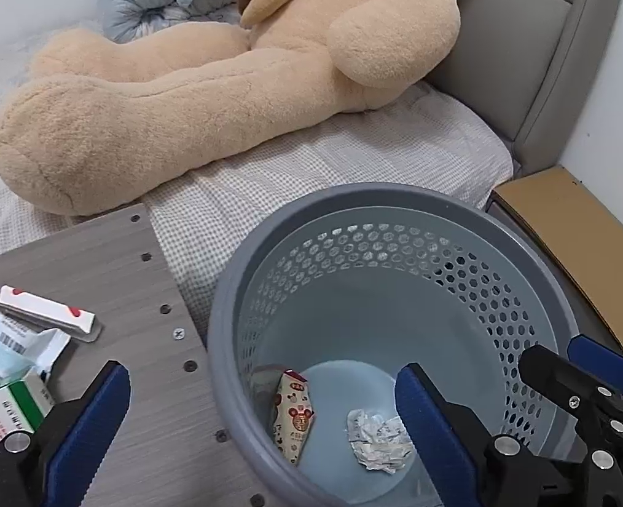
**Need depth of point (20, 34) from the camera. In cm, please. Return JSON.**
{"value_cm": 102.0}

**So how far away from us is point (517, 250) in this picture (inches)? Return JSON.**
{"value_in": 11.0}

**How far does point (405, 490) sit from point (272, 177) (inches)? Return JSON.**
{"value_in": 17.2}

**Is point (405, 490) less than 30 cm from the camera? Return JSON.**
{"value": false}

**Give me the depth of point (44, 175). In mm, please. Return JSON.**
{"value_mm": 305}

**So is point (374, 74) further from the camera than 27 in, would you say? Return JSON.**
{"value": false}

